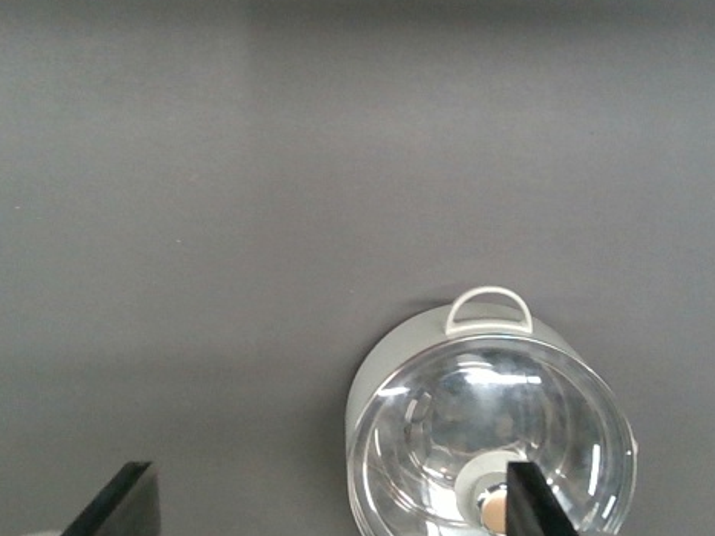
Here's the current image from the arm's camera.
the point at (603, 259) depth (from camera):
0.599 m
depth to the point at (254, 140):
0.582 m
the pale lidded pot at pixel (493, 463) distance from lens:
0.455 m
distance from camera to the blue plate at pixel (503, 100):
not in view
